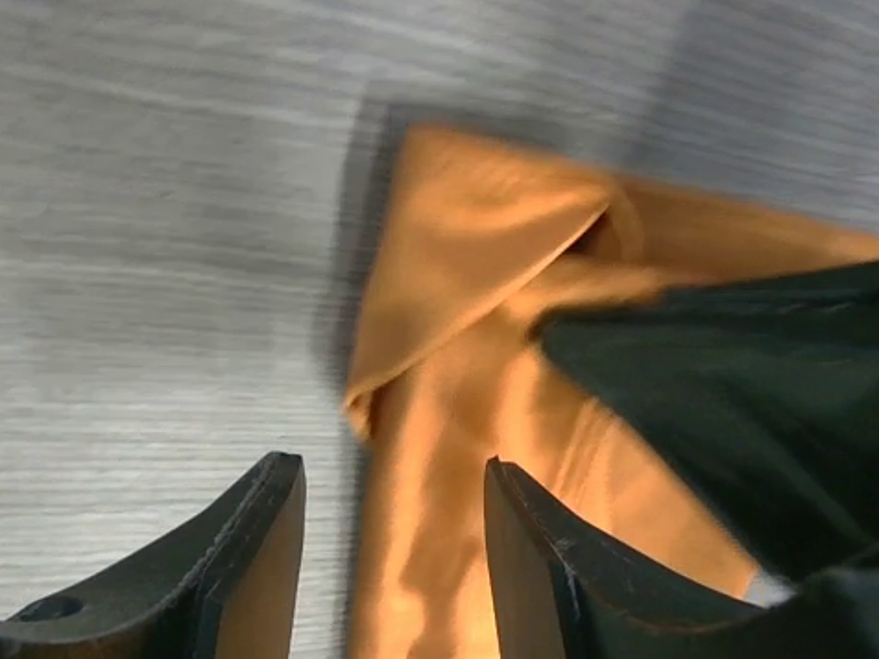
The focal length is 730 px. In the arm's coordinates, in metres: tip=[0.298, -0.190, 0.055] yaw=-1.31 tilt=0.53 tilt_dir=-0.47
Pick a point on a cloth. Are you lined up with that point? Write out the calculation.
Cloth: pixel (503, 233)
Going straight down, the gripper lands at: (333, 385)
Gap right in the image ≈ 0.036 m
Gap up in the image ≈ 0.039 m
Image right, in the arm's axes = (cos(yaw), sin(yaw)) = (cos(-1.31), sin(-1.31)) = (0.258, -0.966)
Image up, in the arm's axes = (-sin(yaw), cos(yaw)) = (0.966, 0.258)
Move = gap right × image right + gap up × image up = 0.036 × (0.258, -0.966) + 0.039 × (0.966, 0.258) = (0.047, -0.025) m
New position = tip + move = (0.298, -0.190) + (0.047, -0.025) = (0.345, -0.215) m
Length of the move = √(0.047² + (-0.025)²) = 0.053 m
Lined up (within 0.02 m)? 0.053 ≥ 0.02, so no
